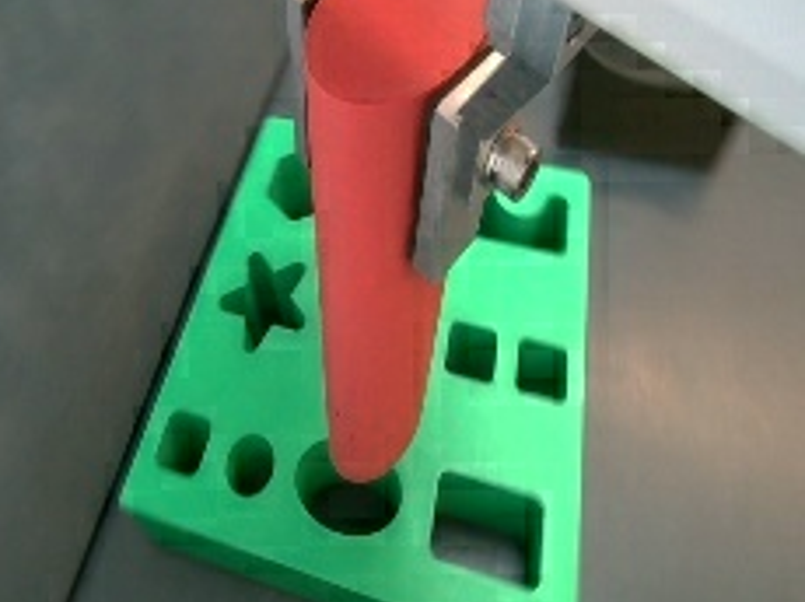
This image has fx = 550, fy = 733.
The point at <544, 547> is 2.0 in above the table.
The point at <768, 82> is 11.1 in above the table.
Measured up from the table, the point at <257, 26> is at 1.1 in.
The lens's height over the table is 12.8 in.
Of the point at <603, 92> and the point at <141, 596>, the point at <603, 92> is higher.
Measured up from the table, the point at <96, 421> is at 0.9 in.
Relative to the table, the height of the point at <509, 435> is 1.9 in.
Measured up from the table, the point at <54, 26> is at 4.7 in.
